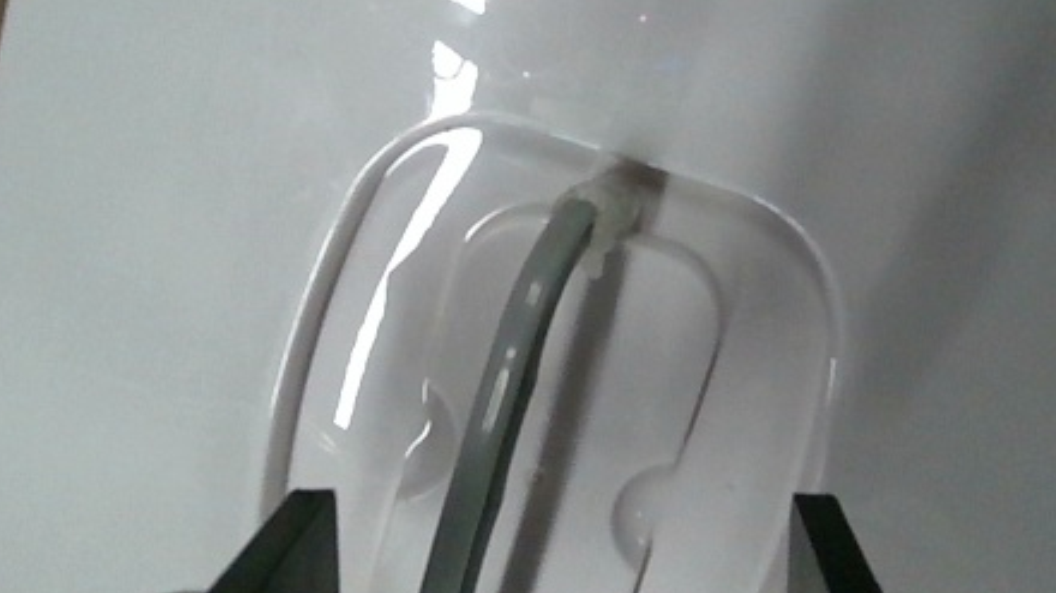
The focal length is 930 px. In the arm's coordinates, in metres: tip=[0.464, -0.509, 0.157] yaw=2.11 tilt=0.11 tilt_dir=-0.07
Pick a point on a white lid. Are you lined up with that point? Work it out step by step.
White lid: at (999, 70)
Spot straight below the gripper: (593, 392)
Gap right in the picture ≈ 0.091 m
Gap up in the picture ≈ 0.076 m
Picture right, in the arm's axes = (cos(yaw), sin(yaw)) = (cos(2.11), sin(2.11)) = (-0.513, 0.858)
Picture up, in the arm's axes = (-sin(yaw), cos(yaw)) = (-0.858, -0.513)
Move = gap right · picture right + gap up · picture up = 0.091 · (-0.513, 0.858) + 0.076 · (-0.858, -0.513) = (-0.112, 0.039) m
New position = tip + move = (0.464, -0.509) + (-0.112, 0.039) = (0.352, -0.470) m
Length of the move = √((-0.112)² + 0.039²) = 0.119 m
Lined up (within 0.02 m)? 0.119 ≥ 0.02, so no
